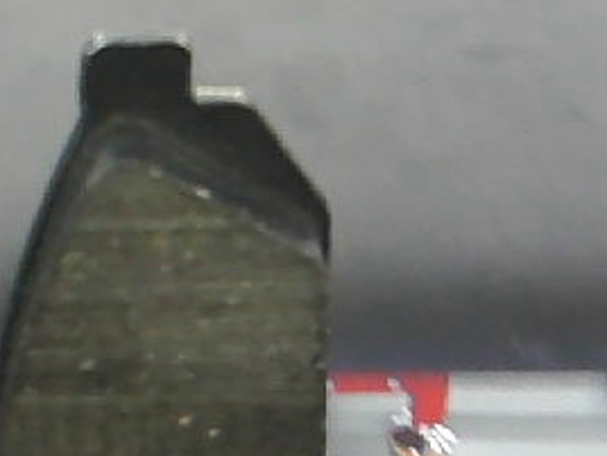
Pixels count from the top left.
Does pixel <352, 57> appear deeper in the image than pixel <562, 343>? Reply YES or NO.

YES.

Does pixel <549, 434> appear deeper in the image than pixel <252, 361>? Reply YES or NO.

YES.

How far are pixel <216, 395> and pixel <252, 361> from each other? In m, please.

0.005

